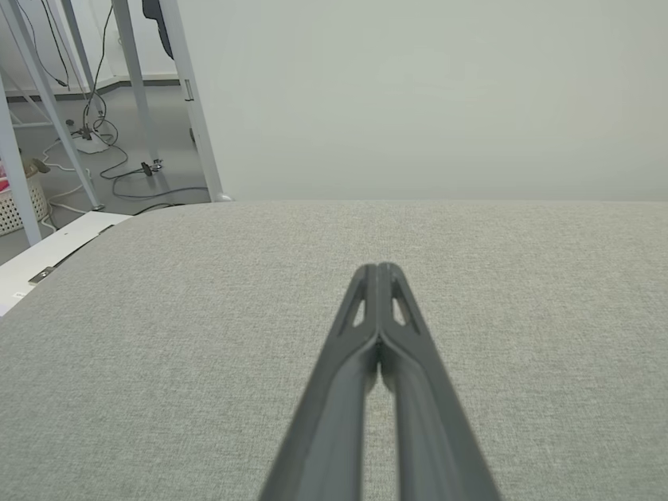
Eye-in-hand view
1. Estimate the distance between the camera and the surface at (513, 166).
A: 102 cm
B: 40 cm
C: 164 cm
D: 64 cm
D: 64 cm
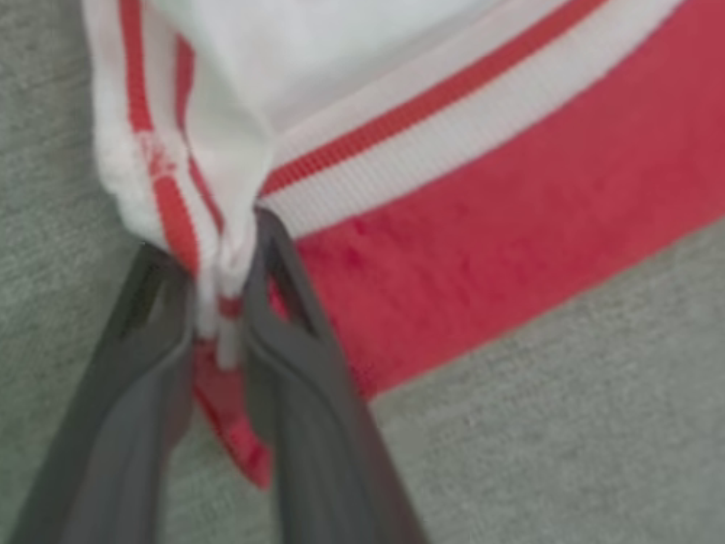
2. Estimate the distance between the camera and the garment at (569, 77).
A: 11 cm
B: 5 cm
A: 11 cm
